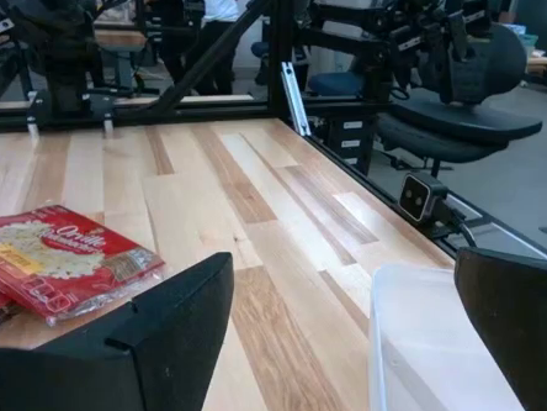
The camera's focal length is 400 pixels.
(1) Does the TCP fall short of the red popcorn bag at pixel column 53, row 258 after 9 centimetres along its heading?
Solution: yep
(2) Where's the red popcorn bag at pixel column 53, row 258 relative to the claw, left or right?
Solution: left
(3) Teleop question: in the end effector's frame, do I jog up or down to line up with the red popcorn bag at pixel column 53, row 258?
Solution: down
